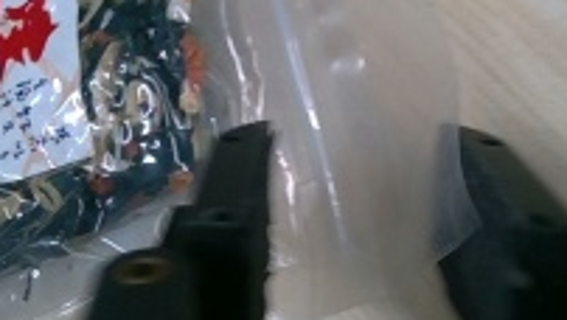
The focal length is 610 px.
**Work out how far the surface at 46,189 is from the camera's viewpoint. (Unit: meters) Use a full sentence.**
In camera coordinates, the surface at 46,189 has a depth of 0.14 m.

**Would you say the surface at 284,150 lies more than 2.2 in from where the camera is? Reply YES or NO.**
YES

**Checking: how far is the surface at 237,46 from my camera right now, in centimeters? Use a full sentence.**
In camera coordinates, the surface at 237,46 has a depth of 14 cm.

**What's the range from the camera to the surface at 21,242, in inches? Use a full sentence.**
The depth of the surface at 21,242 is 6 in.

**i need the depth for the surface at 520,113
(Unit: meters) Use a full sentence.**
Looking through the camera, the surface at 520,113 is about 0.12 m away.

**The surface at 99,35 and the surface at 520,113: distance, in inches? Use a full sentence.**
Measured point to point, the surface at 99,35 and the surface at 520,113 are 4 in apart.

